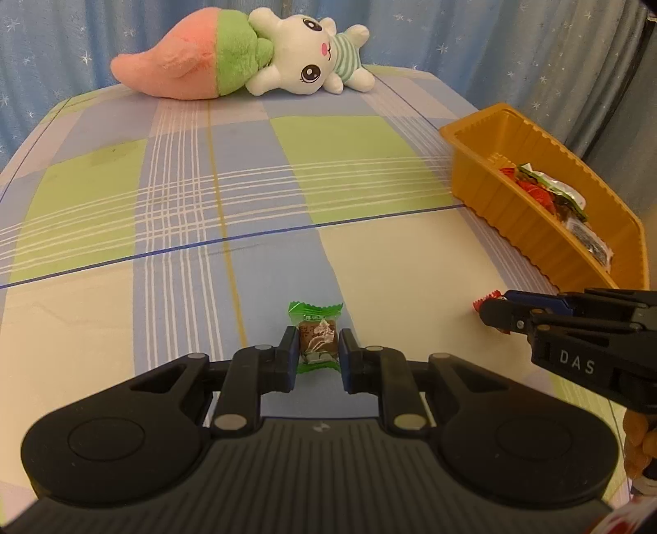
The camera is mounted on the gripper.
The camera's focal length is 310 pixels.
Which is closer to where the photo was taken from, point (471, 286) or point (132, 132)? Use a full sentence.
Checking point (471, 286) against point (132, 132), the one with less depth is point (471, 286).
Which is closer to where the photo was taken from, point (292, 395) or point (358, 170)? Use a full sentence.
Checking point (292, 395) against point (358, 170), the one with less depth is point (292, 395).
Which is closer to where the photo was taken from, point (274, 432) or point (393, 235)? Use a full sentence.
Checking point (274, 432) against point (393, 235), the one with less depth is point (274, 432).
